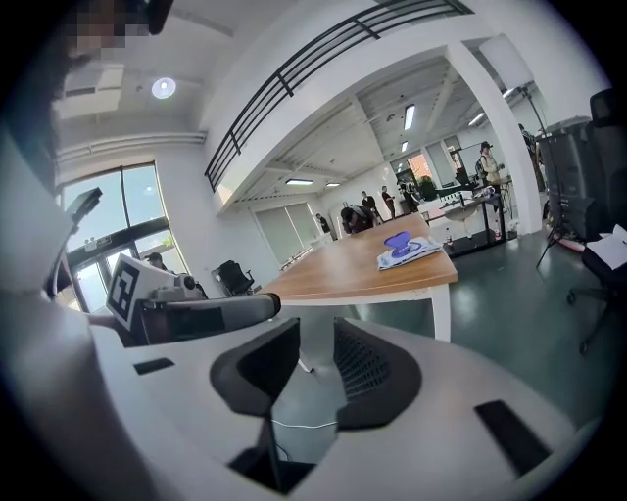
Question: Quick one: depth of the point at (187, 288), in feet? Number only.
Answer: 0.5

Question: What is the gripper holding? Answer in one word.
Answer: Nothing

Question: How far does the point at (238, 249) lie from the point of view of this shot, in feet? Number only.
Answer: 12.4

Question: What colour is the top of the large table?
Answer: Light wood brown

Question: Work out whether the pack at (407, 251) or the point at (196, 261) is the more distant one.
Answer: point at (196, 261)

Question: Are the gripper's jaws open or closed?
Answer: The gripper's jaws are open.

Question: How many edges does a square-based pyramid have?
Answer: Eight edges

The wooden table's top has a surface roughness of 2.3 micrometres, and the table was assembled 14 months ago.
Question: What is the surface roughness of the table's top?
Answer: The table's top has a surface roughness of 2.3 micrometres.

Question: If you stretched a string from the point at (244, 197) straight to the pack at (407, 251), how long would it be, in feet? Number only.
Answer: 14.8

